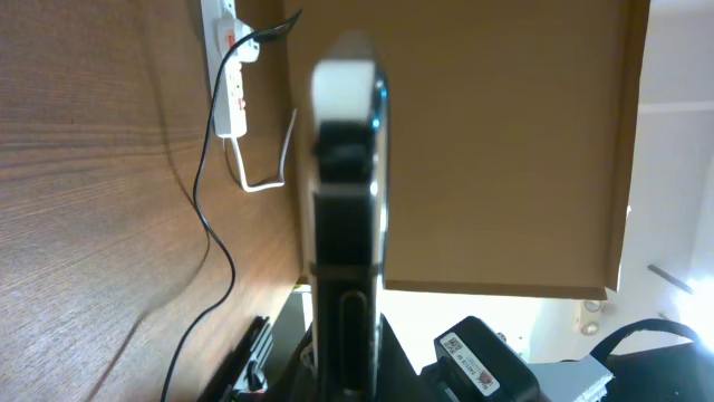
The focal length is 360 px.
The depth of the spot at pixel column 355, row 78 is 5 cm.
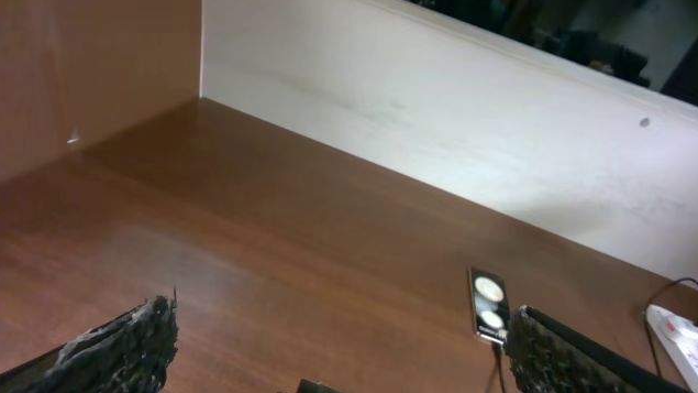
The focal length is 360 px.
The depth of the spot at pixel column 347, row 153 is 97 cm.
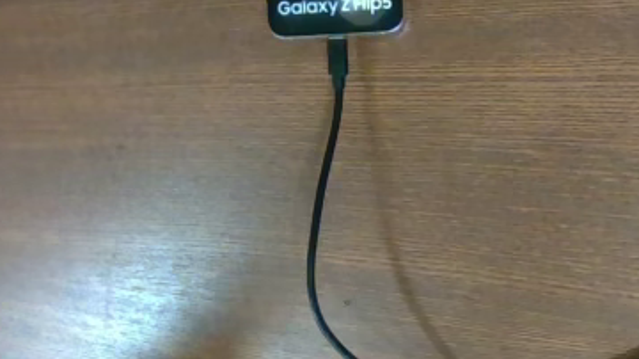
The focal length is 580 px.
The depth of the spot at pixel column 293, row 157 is 34 cm.
